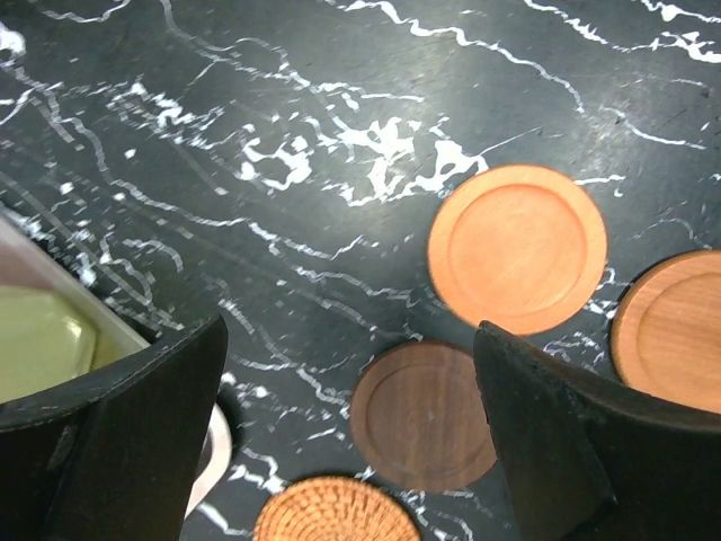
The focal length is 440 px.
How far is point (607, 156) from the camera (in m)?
0.223
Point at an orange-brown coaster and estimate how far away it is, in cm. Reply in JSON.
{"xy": [516, 242], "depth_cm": 22.9}
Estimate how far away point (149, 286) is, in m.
0.269
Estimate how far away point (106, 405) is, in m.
0.079
